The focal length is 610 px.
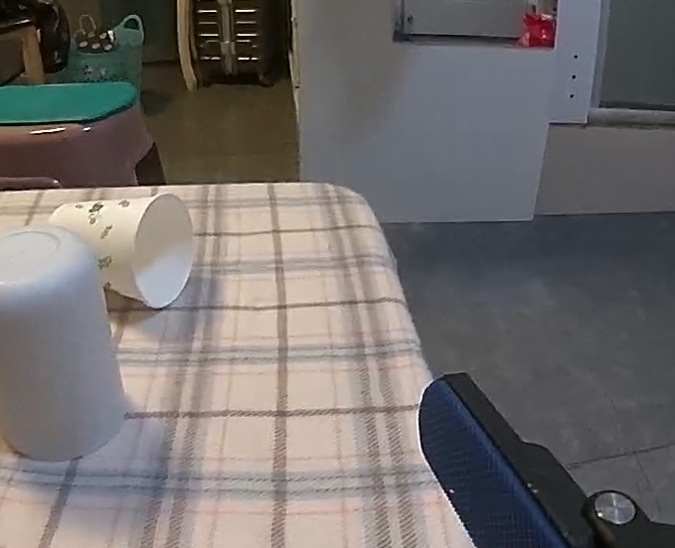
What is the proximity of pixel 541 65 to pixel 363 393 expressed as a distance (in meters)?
1.23

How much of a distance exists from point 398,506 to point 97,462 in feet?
0.48

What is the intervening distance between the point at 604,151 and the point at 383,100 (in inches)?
25.18

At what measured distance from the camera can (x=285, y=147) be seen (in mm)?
1919

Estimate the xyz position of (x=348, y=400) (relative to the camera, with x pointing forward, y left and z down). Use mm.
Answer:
(327, -8, 68)

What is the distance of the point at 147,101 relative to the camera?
7.493 ft

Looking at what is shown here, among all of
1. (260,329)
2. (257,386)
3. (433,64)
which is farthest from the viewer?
(433,64)

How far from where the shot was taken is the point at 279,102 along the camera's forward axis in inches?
90.22

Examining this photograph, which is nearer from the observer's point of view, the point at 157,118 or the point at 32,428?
the point at 32,428

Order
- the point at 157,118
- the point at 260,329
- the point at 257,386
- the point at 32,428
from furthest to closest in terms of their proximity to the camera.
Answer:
the point at 157,118
the point at 260,329
the point at 257,386
the point at 32,428

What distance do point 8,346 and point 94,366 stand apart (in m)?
0.04

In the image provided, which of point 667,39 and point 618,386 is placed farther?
point 667,39

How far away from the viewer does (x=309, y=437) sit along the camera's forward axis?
304 millimetres

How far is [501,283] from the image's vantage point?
4.364 feet

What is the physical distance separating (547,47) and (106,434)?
136.2 centimetres

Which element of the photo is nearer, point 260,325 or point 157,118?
point 260,325

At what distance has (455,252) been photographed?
1435mm

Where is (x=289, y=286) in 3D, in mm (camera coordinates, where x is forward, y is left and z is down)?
(413, 32, 8)

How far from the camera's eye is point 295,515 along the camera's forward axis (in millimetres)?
265

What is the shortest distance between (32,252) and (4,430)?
0.10 meters

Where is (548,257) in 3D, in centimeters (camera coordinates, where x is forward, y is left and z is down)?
(142.7, -51.4, -2.6)

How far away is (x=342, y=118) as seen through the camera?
1.36 m

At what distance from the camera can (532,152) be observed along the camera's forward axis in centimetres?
145.4
